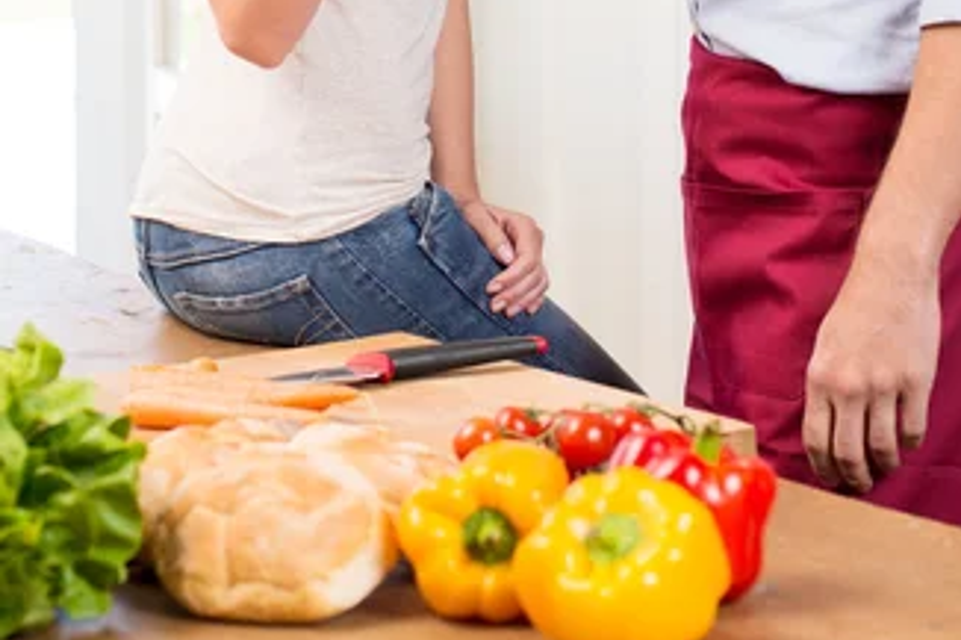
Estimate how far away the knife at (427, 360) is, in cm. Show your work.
Opposite edges: (278, 382), (546, 341)
Real size parallel to the image plane: about 15.8 cm
Size in the image = sqrt((546 - 278)^2 + (382 - 341)^2) = 271 px
Focal length: about 4330 px
Depth = focal length * real size / size in the image = 4330 * 15.8 / 271 = 252.5 cm
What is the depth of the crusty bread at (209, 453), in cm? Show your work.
Opposite edges: (140, 556), (288, 429)
Real size parallel to the image plane: about 10.0 cm
Size in the image = sqrt((288 - 140)^2 + (556 - 429)^2) = 195 px
Depth = focal length * real size / size in the image = 4330 * 10.0 / 195 = 222.1 cm
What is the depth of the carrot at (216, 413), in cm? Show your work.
Opposite edges: (120, 404), (341, 403)
Real size parallel to the image plane: about 12.2 cm
Size in the image = sqrt((341 - 120)^2 + (404 - 403)^2) = 221 px
Depth = focal length * real size / size in the image = 4330 * 12.2 / 221 = 239.0 cm
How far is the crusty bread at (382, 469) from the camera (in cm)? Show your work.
Opposite edges: (306, 424), (410, 495)
Real size parallel to the image plane: about 6.5 cm
Size in the image = sqrt((410 - 306)^2 + (495 - 424)^2) = 126 px
Depth = focal length * real size / size in the image = 4330 * 6.5 / 126 = 223.4 cm
